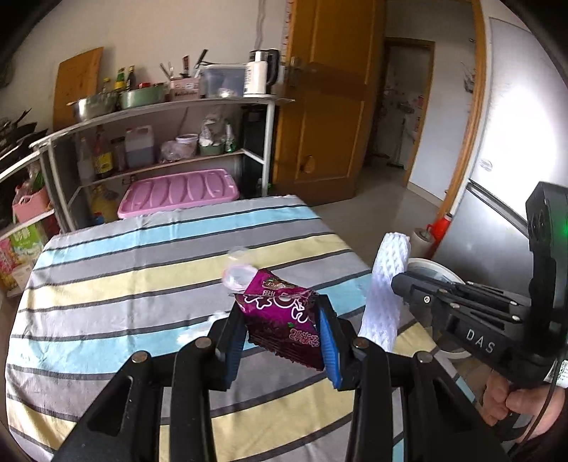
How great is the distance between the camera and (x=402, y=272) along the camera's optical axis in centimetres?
16.1

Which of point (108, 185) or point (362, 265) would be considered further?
point (108, 185)

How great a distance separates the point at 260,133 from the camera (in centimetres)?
113.0

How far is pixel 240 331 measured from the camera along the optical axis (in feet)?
0.301

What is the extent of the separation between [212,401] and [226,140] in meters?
1.230

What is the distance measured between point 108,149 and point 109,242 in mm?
898

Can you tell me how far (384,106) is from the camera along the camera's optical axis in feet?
8.090

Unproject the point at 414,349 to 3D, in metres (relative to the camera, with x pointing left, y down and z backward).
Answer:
(-0.158, 0.124, -0.203)

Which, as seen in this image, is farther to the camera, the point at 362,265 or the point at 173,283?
the point at 362,265

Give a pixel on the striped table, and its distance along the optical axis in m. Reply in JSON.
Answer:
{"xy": [107, 284], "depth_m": 0.227}

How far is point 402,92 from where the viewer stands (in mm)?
2488

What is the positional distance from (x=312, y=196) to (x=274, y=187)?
32.7 cm

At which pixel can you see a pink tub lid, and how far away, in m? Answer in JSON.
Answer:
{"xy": [178, 192], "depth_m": 0.858}

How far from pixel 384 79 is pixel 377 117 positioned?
1.941ft

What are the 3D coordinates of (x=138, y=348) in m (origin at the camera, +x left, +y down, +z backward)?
(0.149, 0.108, -0.174)

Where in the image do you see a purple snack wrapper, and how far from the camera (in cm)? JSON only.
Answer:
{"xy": [284, 320], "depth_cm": 9.9}

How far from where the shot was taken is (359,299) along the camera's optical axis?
26.2 cm

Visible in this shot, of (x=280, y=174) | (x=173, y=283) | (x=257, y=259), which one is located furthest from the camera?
(x=280, y=174)

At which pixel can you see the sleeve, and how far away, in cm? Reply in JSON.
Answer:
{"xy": [385, 284], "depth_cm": 17.1}

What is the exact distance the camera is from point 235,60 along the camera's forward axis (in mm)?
865

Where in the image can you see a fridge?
(508, 160)

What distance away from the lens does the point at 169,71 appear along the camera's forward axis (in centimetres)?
67.1
